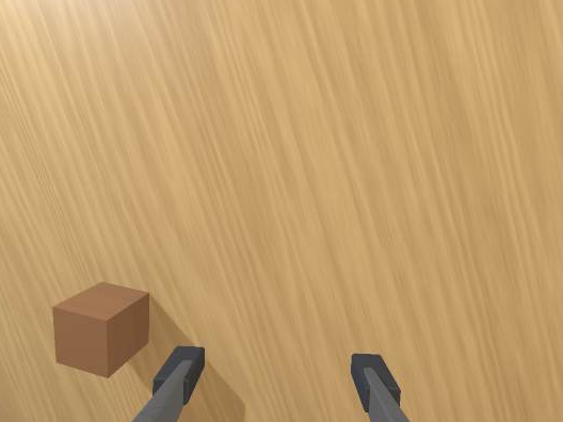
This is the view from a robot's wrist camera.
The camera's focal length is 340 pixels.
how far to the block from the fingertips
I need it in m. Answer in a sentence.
The distance separating the block from the fingertips is 0.19 m.
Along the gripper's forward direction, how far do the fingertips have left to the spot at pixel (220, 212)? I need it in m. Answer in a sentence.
The along-axis distance from the fingertips to the spot at pixel (220, 212) works out to 0.15 m.
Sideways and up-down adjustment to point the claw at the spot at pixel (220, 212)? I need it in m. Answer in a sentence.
The horizontal and vertical correction to target the spot at pixel (220, 212) is 0.05 m left and 0.04 m up.
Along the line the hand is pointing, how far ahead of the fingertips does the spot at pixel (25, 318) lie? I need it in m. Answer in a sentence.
Projected onto the approach axis, the distance from the fingertips to the spot at pixel (25, 318) comes to 0.22 m.
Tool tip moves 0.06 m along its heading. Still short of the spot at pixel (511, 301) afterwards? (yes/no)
yes
